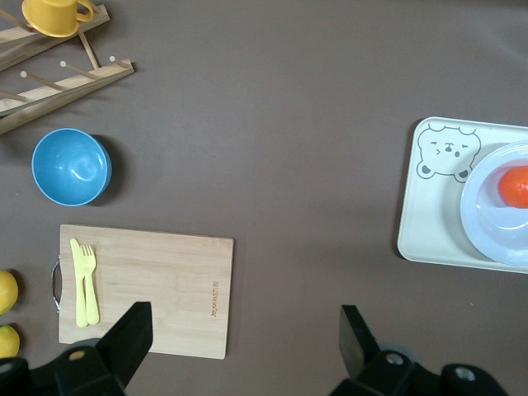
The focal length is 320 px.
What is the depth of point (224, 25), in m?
0.568
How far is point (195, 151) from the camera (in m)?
0.591
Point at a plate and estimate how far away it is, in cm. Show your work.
Location: (496, 226)
Endpoints: (494, 151), (494, 259)
Apparent span = 259 - 151 = 108 px
True span ≈ 19.9 cm
Depth = focal length · true span / apparent span = 320 · 19.9 / 108 = 59.0 cm
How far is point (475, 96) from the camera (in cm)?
57.0
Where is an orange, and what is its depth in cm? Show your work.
Location: (514, 181)
Endpoints: (513, 167), (513, 206)
Apparent span = 206 - 167 = 39 px
True span ≈ 6.7 cm
Depth = focal length · true span / apparent span = 320 · 6.7 / 39 = 55.0 cm
